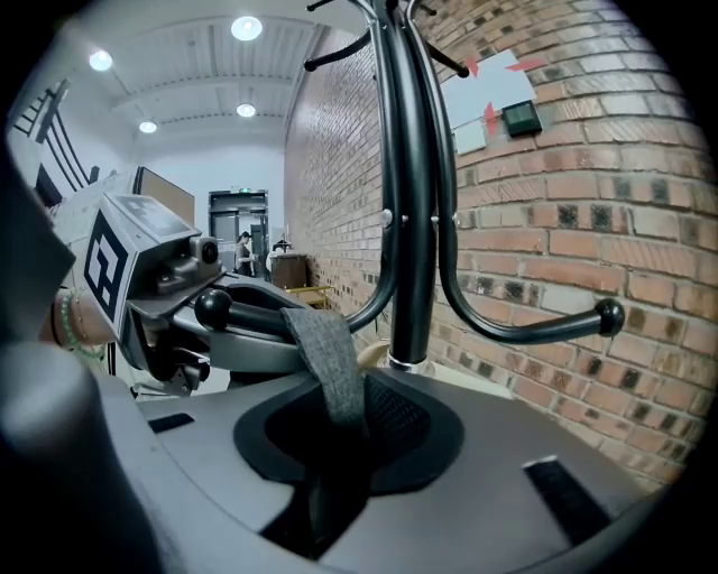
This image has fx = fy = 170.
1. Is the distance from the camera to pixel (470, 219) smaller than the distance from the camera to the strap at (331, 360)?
Nope.
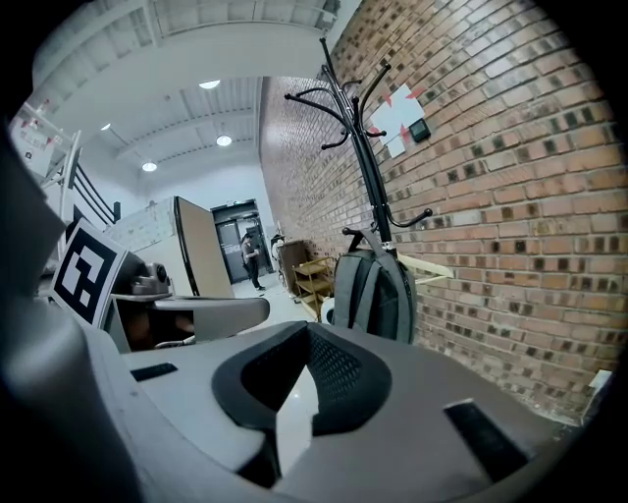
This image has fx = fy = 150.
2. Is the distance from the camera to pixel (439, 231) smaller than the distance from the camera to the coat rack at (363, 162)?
Nope.
